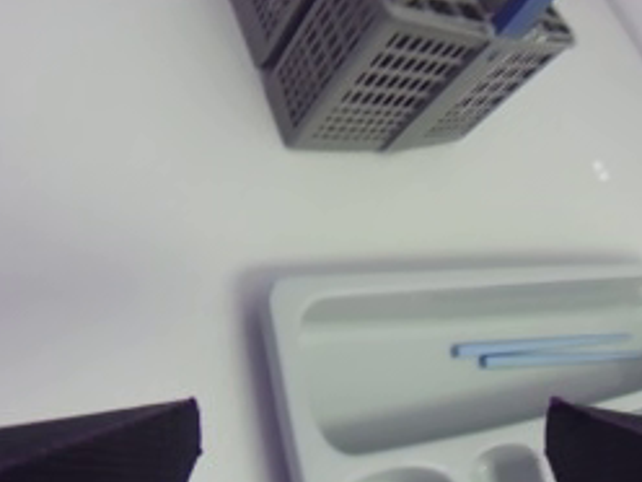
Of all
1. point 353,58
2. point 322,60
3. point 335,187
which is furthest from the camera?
point 335,187

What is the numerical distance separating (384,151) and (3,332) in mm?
241

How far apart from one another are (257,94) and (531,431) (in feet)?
0.803

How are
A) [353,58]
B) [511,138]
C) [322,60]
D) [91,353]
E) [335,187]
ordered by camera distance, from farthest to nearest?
[511,138]
[335,187]
[322,60]
[353,58]
[91,353]

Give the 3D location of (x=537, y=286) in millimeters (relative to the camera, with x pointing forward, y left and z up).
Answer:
(317, -122, -25)

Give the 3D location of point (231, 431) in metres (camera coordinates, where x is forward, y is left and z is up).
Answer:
(0.250, 0.041, -0.084)

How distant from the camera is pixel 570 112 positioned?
0.511 m

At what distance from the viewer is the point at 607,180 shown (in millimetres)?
488

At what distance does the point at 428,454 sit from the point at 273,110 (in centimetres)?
21.4

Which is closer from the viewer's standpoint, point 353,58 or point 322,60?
point 353,58

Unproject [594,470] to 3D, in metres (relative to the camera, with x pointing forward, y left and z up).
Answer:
(0.076, -0.040, -0.034)

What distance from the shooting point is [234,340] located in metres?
0.271

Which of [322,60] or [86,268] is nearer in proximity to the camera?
[86,268]

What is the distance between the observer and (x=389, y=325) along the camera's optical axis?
0.305m

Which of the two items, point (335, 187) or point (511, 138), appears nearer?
point (335, 187)

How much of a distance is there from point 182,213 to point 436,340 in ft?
0.499

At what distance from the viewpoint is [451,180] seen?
38.8cm

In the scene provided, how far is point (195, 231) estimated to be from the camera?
0.288 meters

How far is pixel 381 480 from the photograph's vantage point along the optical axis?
245mm

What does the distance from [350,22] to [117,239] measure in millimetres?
151

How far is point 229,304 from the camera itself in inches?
10.96

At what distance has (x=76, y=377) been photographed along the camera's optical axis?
0.758 ft
